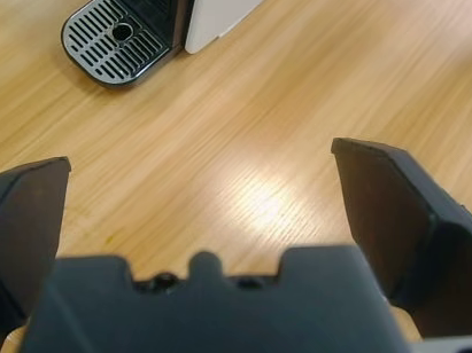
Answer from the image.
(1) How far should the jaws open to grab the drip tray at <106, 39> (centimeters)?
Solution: about 8.5 centimeters
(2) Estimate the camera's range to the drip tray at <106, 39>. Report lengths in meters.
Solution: about 0.312 meters
